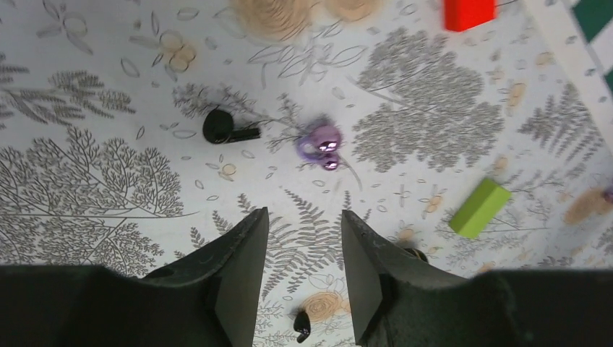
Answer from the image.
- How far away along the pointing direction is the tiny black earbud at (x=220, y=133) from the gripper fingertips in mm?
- ~36 millimeters
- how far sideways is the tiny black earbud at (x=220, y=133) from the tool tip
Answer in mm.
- left by 42 millimeters
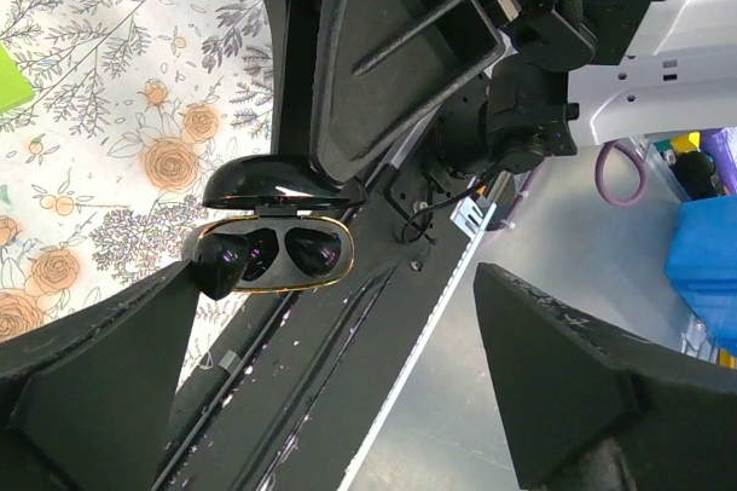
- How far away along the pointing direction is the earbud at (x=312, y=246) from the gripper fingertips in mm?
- ~7 millimeters
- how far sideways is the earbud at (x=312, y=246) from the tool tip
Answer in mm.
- left by 7 millimeters
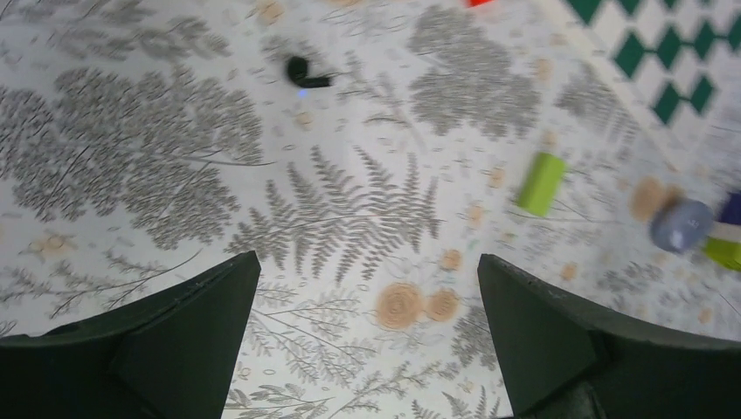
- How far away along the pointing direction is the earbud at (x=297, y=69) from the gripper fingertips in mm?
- ~134 millimeters
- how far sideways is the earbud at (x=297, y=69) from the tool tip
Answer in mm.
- left by 44 millimeters
